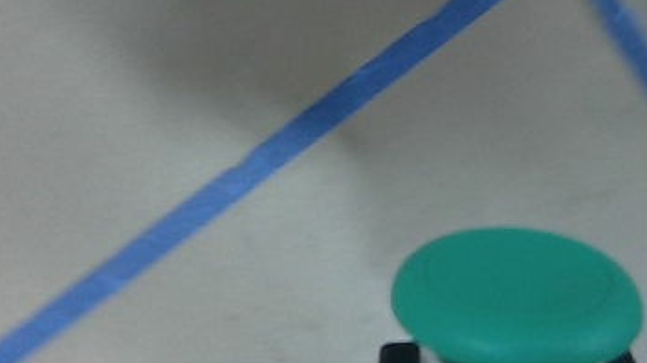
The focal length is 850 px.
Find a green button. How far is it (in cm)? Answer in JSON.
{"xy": [510, 305], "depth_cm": 13.9}
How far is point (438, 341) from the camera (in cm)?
13.4
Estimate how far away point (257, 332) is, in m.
0.273
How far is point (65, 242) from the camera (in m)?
0.259
